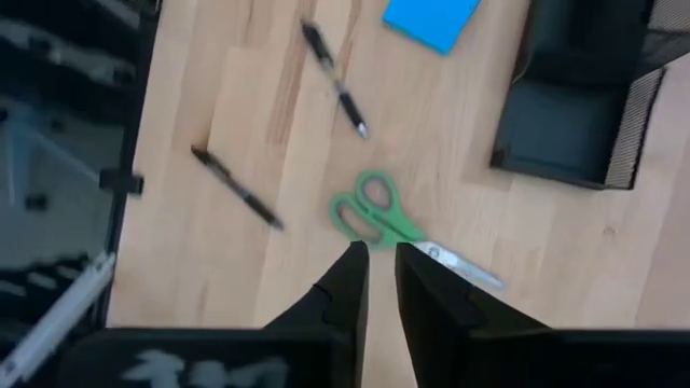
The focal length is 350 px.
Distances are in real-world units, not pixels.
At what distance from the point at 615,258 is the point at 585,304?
0.052 metres

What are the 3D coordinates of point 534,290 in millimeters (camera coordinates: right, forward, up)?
(187, 345, -93)

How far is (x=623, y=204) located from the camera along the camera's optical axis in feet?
1.082

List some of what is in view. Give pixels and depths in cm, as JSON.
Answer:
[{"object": "green-handled scissors", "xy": [377, 213], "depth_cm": 36.5}]

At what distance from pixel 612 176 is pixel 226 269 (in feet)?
1.316

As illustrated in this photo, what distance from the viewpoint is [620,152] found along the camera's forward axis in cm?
31.0

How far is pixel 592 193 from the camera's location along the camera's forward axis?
33.4 centimetres

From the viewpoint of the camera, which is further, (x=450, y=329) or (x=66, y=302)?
(x=66, y=302)

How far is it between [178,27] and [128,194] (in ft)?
0.677

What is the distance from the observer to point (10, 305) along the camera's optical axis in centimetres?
44.7

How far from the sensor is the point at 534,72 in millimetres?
325

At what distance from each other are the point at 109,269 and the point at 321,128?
0.309m

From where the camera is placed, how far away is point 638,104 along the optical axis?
0.297 meters

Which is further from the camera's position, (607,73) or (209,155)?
(209,155)

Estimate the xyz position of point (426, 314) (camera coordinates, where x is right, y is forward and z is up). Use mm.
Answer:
(17, 76, -26)

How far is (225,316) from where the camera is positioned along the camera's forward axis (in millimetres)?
401

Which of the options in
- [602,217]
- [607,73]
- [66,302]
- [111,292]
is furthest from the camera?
[111,292]

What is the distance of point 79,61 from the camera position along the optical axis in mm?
429
